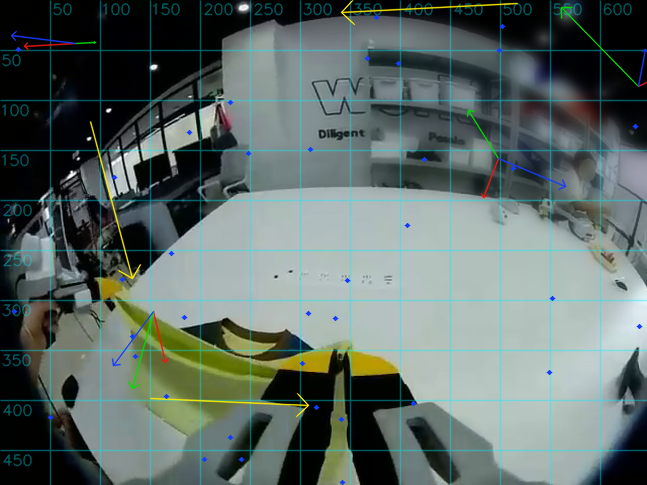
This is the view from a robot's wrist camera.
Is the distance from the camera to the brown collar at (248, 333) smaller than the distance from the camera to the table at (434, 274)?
Yes
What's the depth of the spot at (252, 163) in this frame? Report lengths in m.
2.31 meters, roughly.
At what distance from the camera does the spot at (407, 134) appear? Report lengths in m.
Its depth is about 2.10 meters.
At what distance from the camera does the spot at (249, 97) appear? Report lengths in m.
Roughly 1.81 meters.
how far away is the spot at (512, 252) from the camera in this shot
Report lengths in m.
It's about 0.45 meters away.
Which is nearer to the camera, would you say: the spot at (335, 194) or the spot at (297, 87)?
Going with the spot at (335, 194).
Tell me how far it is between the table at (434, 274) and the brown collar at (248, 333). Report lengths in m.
Just about 0.37 meters.
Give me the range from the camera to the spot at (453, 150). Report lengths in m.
1.69 meters or so.
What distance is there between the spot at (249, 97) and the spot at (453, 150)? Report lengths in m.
Roughly 2.28 meters in a straight line.
